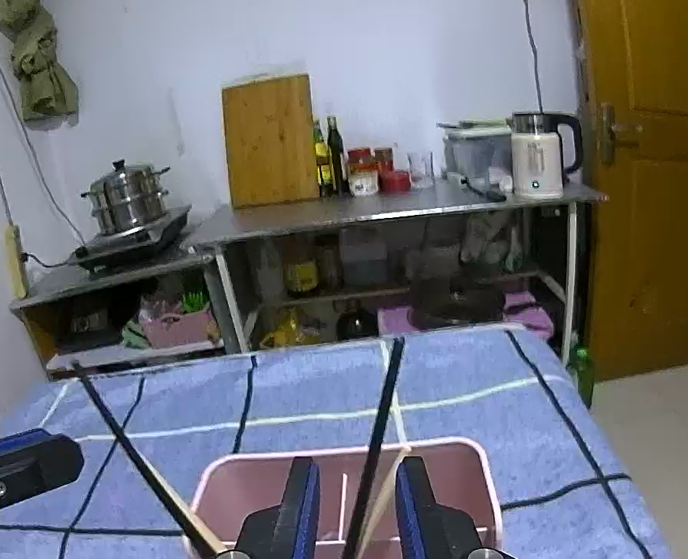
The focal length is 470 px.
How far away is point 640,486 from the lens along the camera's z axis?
3.361 feet

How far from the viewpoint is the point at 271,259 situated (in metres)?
1.580

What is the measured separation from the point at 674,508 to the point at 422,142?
1401mm

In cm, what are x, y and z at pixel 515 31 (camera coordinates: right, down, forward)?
(59.3, -91.1, 144.1)

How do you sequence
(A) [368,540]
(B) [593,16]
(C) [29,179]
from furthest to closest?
(C) [29,179] > (B) [593,16] > (A) [368,540]

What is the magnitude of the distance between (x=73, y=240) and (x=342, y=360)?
5.006 feet

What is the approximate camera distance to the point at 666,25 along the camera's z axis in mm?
1071

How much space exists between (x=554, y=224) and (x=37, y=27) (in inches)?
78.20

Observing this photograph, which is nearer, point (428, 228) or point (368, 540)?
point (368, 540)

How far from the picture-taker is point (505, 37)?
1452mm

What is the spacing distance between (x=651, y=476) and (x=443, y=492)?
1243 millimetres

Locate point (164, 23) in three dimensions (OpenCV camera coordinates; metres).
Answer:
(-0.638, -0.951, 1.436)

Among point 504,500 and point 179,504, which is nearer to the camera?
point 179,504

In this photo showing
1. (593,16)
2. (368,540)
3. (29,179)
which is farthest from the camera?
(29,179)

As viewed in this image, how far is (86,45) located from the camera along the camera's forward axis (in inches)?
56.32

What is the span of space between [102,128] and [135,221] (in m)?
0.517

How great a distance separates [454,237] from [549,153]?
20.90 inches

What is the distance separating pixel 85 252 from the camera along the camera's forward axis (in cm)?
126.8

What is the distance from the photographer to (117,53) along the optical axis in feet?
4.782

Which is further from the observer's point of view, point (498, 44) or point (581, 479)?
point (498, 44)

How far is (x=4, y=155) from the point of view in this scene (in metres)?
1.260

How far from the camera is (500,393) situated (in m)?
0.463

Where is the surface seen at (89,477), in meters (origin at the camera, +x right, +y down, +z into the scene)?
(-0.283, 0.205, 0.428)
